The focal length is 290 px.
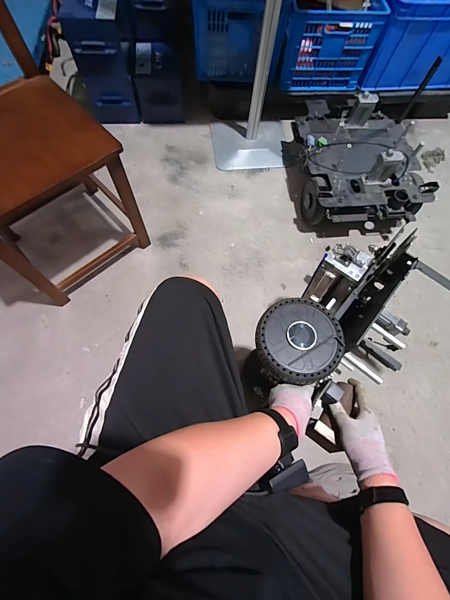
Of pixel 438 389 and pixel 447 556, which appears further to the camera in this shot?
pixel 438 389

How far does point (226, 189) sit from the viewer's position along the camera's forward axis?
118.8cm

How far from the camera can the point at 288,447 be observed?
0.41 m

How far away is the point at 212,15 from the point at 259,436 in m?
1.34

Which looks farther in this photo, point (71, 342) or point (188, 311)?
point (71, 342)

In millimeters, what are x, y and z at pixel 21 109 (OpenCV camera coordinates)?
(-499, -468, 707)

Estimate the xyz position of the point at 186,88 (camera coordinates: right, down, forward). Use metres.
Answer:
(-0.163, -0.896, 1.222)

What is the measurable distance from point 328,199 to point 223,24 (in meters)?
0.75

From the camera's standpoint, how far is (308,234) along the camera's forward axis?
3.681ft

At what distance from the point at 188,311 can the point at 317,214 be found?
784 millimetres

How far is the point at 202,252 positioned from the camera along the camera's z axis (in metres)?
1.07

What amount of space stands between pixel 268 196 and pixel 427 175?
0.69 metres

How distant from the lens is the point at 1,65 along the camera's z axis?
45.55 inches

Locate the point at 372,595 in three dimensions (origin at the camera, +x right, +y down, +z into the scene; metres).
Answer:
(0.177, 0.354, 0.345)

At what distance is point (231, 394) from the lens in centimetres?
44.2

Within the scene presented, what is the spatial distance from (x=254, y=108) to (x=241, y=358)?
957mm

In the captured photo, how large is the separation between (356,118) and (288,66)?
35.6 centimetres

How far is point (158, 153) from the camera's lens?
1.24m

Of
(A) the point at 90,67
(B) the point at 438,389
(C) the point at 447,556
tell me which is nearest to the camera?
(C) the point at 447,556

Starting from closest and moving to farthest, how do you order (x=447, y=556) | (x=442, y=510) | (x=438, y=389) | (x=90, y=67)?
(x=447, y=556), (x=442, y=510), (x=438, y=389), (x=90, y=67)

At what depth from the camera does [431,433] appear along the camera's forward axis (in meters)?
0.89

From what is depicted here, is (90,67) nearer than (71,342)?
No

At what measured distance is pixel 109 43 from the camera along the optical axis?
1023 millimetres
